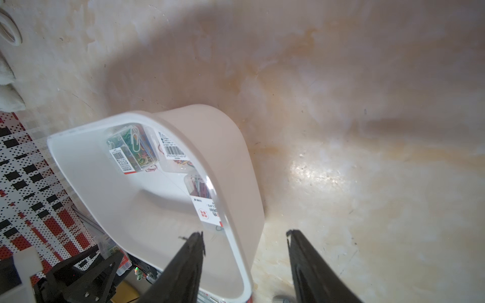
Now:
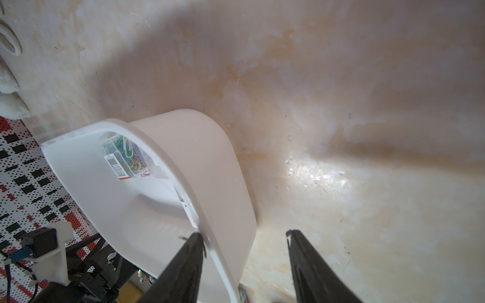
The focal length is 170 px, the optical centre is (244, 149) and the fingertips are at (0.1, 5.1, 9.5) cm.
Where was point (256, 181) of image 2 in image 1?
[267, 175]
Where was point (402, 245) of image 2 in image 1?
[408, 235]
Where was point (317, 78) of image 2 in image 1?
[336, 75]
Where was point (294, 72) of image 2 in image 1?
[313, 69]
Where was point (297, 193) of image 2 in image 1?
[308, 186]
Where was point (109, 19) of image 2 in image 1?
[124, 11]
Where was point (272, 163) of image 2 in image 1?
[285, 157]
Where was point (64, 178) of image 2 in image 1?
[68, 172]
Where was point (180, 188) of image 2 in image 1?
[208, 179]
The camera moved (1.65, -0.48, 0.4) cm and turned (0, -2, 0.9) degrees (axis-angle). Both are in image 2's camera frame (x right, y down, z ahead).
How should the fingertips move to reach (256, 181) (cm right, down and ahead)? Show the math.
Same point in image 1: (267, 175)
Lens distortion: small
Corrected for the turn = (267, 175) rotated by (0, 2, -0.9) degrees = (273, 175)
Disparity in x = 273 − 256 = 17 px
Pixels from centre = 273 − 244 = 29 px
Depth = (focal length × move right − pixels from centre × move ahead) ÷ disparity = (170 × 1.65 − 29 × 0.4) ÷ 17 = (280.5 − 11.6) ÷ 17 = 268.9 ÷ 17 = 15.8 cm
Right of the camera ≈ 1.1 cm
Down from the camera ≈ 2.8 cm
Offset = (right, down, depth) − fingertips = (1.1, 2.8, 15.8) − (0.1, 5.1, 9.5) = (1.0, -2.3, 6.3) cm
Between the fingers? no
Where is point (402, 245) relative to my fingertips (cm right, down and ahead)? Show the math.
Same point in image 1: (408, 235)
Lens distortion: small
Corrected for the turn = (408, 235) rotated by (0, 2, -0.9) degrees = (421, 235)
Disparity in x = 421 − 402 = 19 px
Pixels from centre = 421 − 244 = 177 px
Depth = (focal length × move right − pixels from centre × move ahead) ÷ disparity = (170 × 1.65 − 177 × 0.4) ÷ 19 = (280.5 − 70.8) ÷ 19 = 209.7 ÷ 19 = 11.0 cm
Right of the camera ≈ 10.3 cm
Down from the camera ≈ 5.9 cm
Offset = (right, down, depth) − fingertips = (10.3, 5.9, 11.0) − (0.1, 5.1, 9.5) = (10.2, 0.8, 1.5) cm
Between the fingers? no
